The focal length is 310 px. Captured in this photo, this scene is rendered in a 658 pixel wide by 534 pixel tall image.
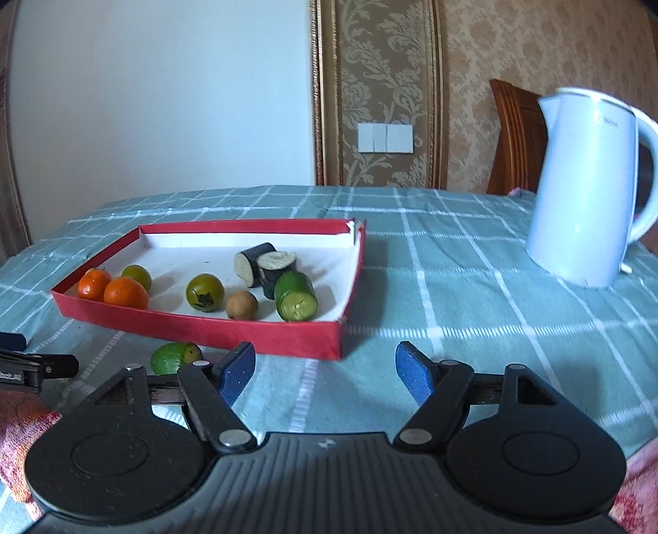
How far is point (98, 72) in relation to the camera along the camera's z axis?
0.66 m

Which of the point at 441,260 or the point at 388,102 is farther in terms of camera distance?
the point at 388,102

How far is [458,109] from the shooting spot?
0.86 metres

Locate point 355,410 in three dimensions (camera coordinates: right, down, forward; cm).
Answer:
(1.7, 8.1, 17.0)

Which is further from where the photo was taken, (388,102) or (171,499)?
(388,102)

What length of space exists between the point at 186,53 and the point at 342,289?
936 mm

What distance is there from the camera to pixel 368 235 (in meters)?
0.40

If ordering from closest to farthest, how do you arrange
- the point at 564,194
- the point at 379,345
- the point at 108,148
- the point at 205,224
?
the point at 379,345 < the point at 564,194 < the point at 205,224 < the point at 108,148

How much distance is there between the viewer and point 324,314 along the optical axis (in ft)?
0.82

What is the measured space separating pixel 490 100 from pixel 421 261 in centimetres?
93.3

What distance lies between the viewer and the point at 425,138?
0.85 metres

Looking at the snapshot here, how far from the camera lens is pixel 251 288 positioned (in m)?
0.29

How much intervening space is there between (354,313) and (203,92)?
88.7cm

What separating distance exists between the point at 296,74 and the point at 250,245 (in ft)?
2.32

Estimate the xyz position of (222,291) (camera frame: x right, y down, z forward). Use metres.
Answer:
(-0.089, 0.015, 0.256)

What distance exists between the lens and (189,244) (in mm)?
382

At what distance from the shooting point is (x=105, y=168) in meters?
0.83

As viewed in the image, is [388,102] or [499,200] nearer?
[499,200]

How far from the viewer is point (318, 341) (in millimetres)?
196

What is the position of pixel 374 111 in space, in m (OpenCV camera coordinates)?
(0.140, -0.473, 0.796)

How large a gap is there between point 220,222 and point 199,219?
0.16 meters

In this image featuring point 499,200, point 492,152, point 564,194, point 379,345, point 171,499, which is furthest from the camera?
point 492,152

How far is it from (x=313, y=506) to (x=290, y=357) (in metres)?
0.17
